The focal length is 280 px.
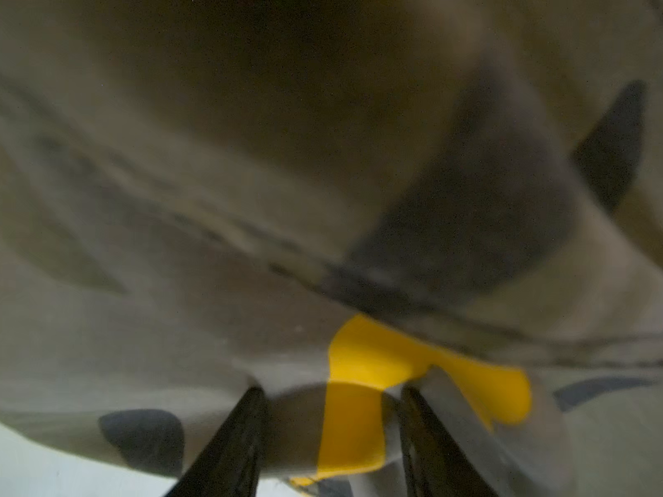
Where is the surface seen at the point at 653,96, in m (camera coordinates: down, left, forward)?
(-0.031, -0.070, 0.060)

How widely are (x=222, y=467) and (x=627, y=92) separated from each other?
119mm

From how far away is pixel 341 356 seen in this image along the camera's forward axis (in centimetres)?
8.8

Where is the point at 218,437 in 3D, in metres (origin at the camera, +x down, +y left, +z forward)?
(0.045, 0.029, 0.071)

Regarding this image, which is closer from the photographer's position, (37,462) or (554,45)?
(554,45)

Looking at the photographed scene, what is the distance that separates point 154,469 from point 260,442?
0.053 meters

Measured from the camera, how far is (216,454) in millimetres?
66

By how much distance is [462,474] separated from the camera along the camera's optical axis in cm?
6.0

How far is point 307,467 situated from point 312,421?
0.56 inches

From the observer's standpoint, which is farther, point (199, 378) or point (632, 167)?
point (199, 378)

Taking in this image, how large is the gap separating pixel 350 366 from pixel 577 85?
0.291ft

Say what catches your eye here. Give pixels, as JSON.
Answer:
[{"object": "trousers", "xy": [238, 215]}]

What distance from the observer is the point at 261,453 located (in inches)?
3.58

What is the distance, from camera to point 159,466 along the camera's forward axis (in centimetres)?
10.7

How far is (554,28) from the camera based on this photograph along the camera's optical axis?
5.7 cm

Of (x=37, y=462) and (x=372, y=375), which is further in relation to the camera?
(x=37, y=462)

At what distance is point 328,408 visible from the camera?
9.3 centimetres

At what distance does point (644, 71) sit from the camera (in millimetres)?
59
